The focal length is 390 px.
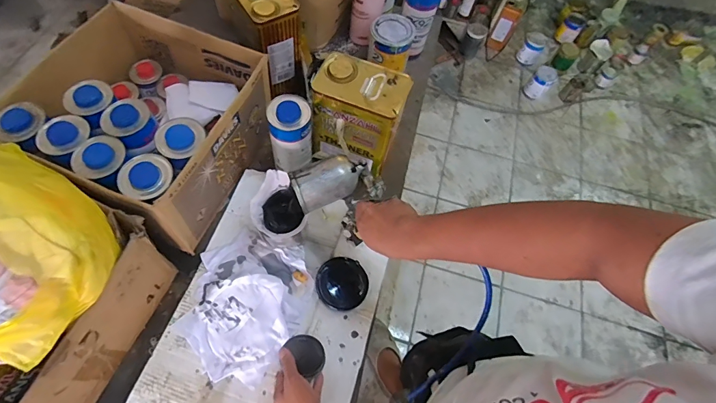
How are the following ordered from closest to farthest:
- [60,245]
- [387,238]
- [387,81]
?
[60,245]
[387,238]
[387,81]

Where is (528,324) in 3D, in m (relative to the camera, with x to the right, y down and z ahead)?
(0.626, 0.452, 1.502)

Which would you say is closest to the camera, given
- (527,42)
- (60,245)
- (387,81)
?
(60,245)

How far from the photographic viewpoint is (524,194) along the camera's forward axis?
1730 millimetres

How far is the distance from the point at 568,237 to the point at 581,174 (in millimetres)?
1629

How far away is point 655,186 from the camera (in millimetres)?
1865

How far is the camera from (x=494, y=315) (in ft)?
4.838

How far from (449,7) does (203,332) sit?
75.41 inches

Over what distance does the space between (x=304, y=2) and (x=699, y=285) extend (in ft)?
2.865

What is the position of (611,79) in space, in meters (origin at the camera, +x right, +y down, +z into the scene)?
(1.324, -0.644, 2.092)

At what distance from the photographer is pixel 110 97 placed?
0.672 m

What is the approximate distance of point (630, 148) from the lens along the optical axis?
1957 mm

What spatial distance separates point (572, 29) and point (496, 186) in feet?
3.555

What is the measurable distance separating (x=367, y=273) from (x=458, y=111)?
4.356ft

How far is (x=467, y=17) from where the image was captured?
192.7 cm

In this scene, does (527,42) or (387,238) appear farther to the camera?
(527,42)

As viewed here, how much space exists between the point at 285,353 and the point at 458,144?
141.5 cm

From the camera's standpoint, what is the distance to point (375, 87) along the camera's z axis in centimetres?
68.3

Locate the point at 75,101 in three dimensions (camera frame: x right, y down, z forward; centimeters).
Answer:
(-49.6, -17.5, 63.8)

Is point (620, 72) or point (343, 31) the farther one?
point (620, 72)

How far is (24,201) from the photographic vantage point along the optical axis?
426mm

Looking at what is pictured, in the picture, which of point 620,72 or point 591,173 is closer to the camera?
point 591,173

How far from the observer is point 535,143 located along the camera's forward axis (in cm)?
186.6
